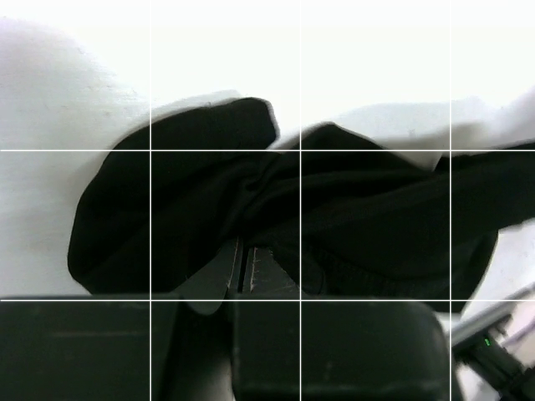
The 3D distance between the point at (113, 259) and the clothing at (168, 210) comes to 31 mm.
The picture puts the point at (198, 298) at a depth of 75 mm.
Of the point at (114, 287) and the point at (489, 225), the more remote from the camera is the point at (489, 225).
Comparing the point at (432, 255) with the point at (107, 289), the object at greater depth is the point at (432, 255).
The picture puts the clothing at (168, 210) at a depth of 138 mm.
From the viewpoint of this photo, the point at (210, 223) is 147 mm away.
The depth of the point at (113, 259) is 136 mm.
